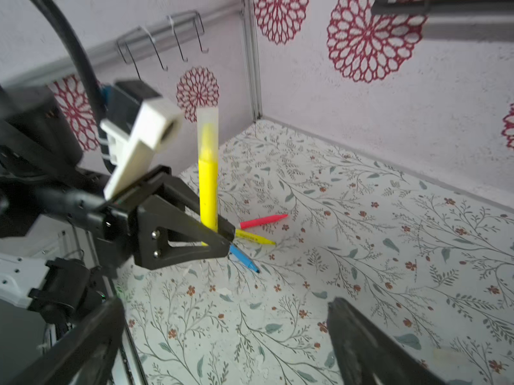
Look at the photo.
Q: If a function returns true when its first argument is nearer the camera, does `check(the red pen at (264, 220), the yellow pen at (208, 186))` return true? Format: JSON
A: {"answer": "no"}
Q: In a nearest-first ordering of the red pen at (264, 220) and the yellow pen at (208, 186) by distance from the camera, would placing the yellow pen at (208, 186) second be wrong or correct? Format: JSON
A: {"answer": "wrong"}
